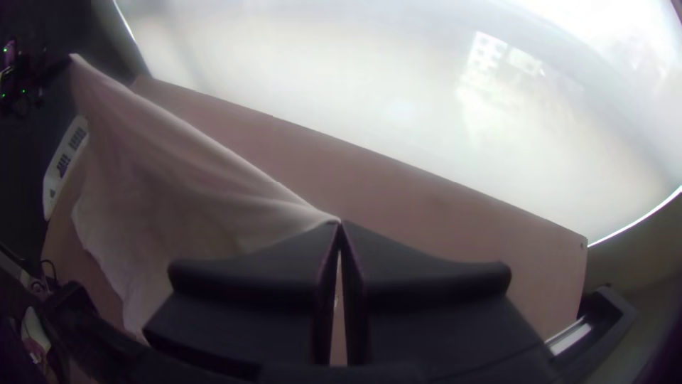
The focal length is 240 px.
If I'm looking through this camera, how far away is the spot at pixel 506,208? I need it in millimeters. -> Around 290mm.
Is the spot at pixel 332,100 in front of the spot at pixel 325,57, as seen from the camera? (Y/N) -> N
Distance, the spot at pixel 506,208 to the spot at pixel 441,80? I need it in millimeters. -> Around 215mm, point to point.
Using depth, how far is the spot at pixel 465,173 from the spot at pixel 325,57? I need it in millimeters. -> It's about 344mm.
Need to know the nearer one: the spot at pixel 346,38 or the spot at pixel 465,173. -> The closer one is the spot at pixel 346,38.
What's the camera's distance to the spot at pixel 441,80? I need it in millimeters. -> It's roughly 336mm from the lens.
